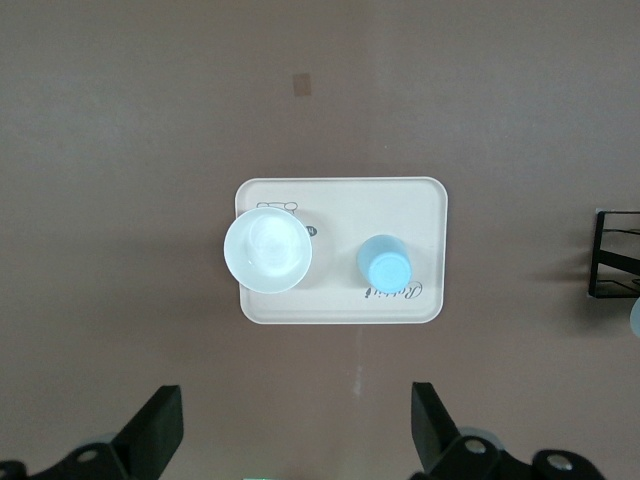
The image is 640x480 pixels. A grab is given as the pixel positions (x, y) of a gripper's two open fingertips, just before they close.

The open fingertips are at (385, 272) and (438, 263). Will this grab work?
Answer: No

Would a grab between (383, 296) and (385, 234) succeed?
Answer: Yes

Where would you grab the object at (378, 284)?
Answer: [[357, 278], [411, 248]]

